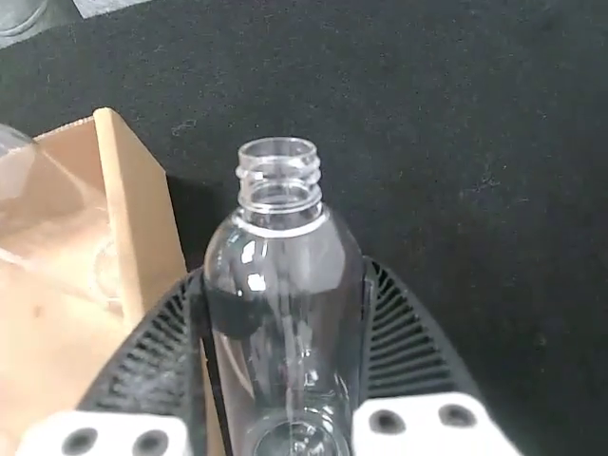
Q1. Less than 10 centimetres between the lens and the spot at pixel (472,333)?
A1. No.

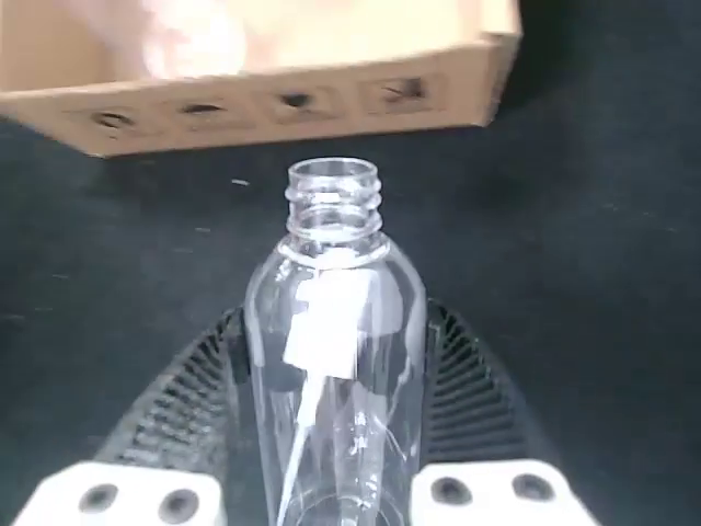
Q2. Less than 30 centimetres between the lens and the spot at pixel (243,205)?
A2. Yes.

